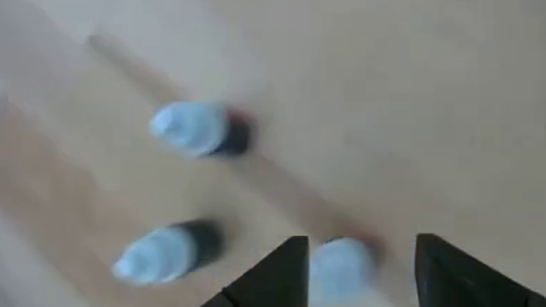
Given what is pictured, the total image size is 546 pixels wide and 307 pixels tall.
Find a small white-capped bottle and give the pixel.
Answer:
(342,265)

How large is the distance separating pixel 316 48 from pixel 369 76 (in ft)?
0.081

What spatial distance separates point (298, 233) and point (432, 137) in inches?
2.43

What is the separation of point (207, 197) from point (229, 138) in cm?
3.1

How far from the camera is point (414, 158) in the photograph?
6.19 inches

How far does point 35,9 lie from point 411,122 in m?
0.182

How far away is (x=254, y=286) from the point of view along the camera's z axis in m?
0.077

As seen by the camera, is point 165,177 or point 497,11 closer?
point 497,11

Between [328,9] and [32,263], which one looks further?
[32,263]

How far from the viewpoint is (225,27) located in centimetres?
19.3

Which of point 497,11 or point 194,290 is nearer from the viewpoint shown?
point 497,11

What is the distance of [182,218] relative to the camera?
0.643 feet

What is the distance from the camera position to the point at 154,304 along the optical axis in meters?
0.200

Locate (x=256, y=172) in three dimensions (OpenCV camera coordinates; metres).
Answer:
(-0.006, 0.008, 0.184)

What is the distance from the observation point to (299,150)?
0.570ft

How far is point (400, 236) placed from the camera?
6.21 inches

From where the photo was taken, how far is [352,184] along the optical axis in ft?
0.543

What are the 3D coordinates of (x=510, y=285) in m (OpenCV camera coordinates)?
(0.041, 0.023, 0.072)
